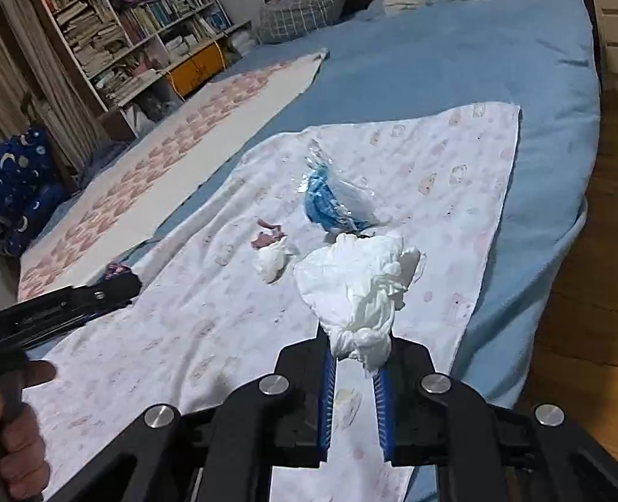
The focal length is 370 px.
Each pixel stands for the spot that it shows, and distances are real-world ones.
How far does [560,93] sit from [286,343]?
1.752ft

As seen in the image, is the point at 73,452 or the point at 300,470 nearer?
the point at 300,470

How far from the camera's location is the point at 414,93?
2.048ft

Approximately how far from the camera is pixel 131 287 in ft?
0.827

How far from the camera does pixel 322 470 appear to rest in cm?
22.1

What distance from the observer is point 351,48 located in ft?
3.482

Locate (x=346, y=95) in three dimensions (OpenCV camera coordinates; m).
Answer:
(0.078, -0.344, 0.771)

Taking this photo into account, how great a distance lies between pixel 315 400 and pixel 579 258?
2.977ft

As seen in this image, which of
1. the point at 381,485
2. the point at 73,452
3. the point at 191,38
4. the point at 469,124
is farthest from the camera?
the point at 191,38

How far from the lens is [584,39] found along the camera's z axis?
1.827 feet

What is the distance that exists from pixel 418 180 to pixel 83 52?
7.455 ft

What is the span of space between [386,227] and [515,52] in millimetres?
499

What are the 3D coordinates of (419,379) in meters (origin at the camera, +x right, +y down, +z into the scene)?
(0.026, 0.032, 0.085)

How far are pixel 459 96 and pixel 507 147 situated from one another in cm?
21.2

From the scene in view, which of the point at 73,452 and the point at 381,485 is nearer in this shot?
the point at 381,485

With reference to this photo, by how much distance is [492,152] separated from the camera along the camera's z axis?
38.5cm

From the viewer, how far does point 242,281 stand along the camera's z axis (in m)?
0.457

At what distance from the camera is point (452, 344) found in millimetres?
252

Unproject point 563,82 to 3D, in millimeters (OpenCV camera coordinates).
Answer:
(414, -274, 461)

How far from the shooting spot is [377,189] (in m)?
0.464

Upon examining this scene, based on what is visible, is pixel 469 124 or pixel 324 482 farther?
pixel 469 124

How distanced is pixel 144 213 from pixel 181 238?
0.304 meters

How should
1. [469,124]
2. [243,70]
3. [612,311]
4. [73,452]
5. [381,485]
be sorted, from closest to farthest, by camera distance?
[381,485] < [73,452] < [469,124] < [612,311] < [243,70]
